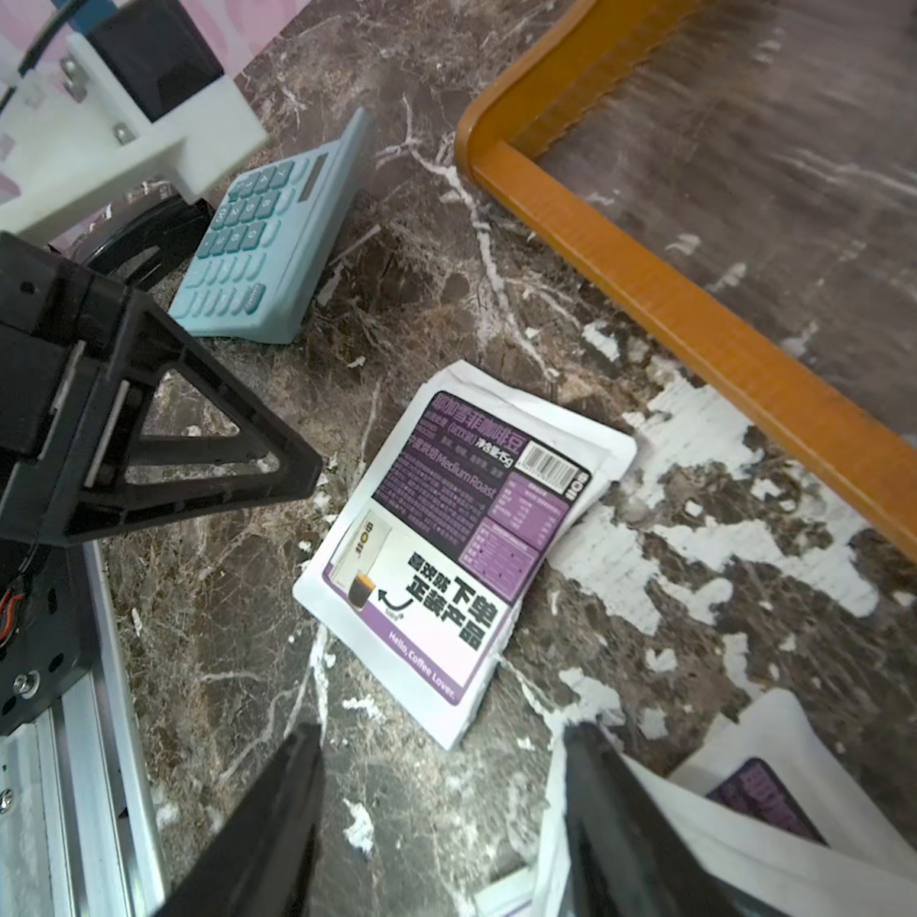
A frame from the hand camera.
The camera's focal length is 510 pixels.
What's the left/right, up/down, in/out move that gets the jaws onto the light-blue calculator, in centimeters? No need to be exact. 11 centimetres left, 4 centimetres up, 24 centimetres forward
